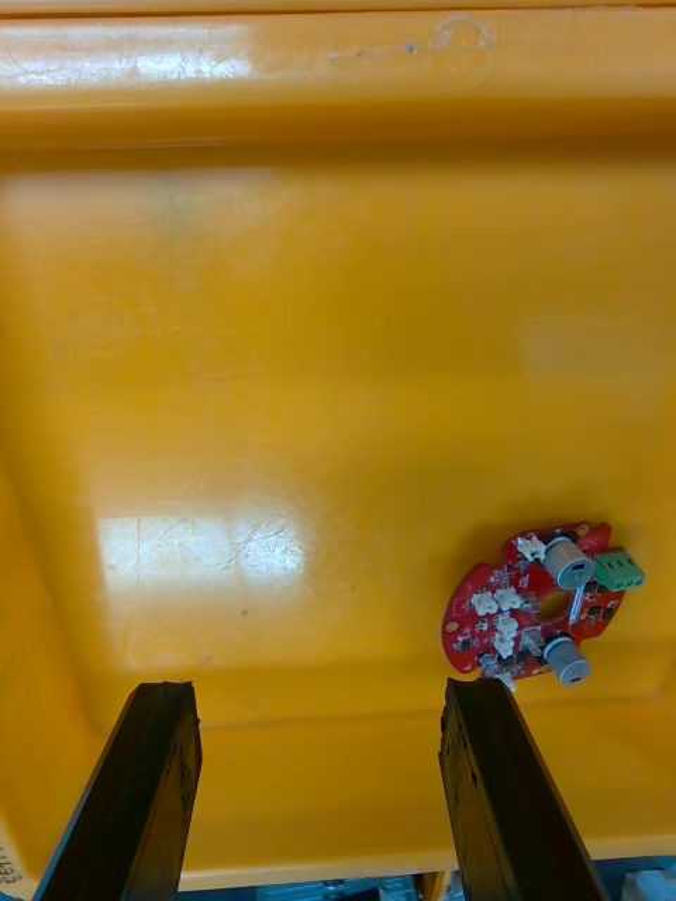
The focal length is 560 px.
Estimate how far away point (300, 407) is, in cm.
20.4
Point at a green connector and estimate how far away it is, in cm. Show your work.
Location: (617, 570)
Edge pixels: (619, 549), (619, 590)
Size in the image = 590 - 549 = 41 px
Real size ≈ 1.7 cm
Distance = focal length · real size / size in the image = 560 · 1.7 / 41 = 23.2 cm
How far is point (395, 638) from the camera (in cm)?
25.8
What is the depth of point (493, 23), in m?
0.105
